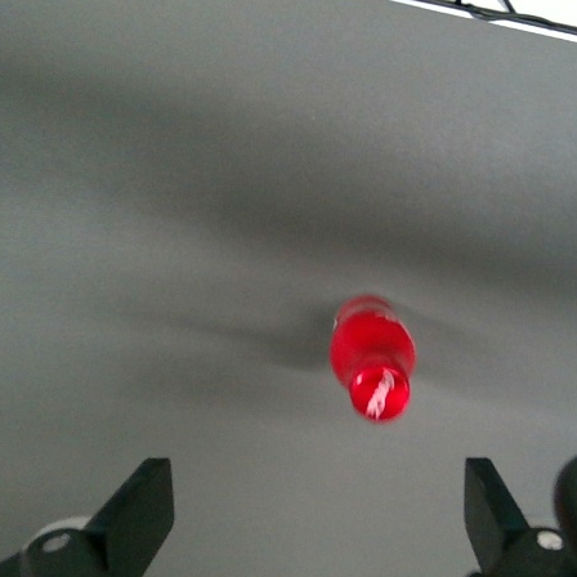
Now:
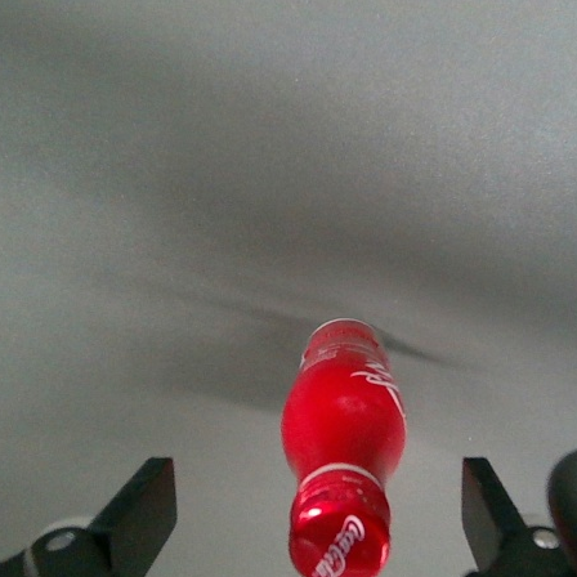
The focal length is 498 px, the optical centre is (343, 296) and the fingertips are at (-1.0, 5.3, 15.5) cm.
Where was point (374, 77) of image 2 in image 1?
[372, 111]
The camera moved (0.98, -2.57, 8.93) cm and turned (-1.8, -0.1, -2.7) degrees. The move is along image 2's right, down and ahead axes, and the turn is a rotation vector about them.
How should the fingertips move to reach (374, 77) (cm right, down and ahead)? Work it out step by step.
Match in image 1: (372, 111)
Lens distortion: small
With the camera's turn undone = (372, 111) rotated by (1.8, 0.1, 2.7) degrees = (382, 95)
Shift in y = 95 - 77 = 18 px
Pixels from centre = 95 - 296 = -201 px
Depth = (focal length * move down - pixels from centre * move ahead) / shift = (498 * (-2.57) - (-201) * 8.93) / 18 = (-1279.86 - (-1794.93)) / 18 = 515.07 / 18 = 28.6 cm
Right of the camera = (x - centre x) * depth / focal length = (374 - 343) * 28.6 / 498 = 1.8 cm
Down from the camera = (y - centre y) * depth / focal length = (77 - 296) * 28.6 / 498 = -12.6 cm
Offset = (right, down, depth) - fingertips = (1.8, -12.6, 28.6) - (-1.0, 5.3, 15.5) = (2.8, -17.9, 13.1) cm
Between the fingers? no
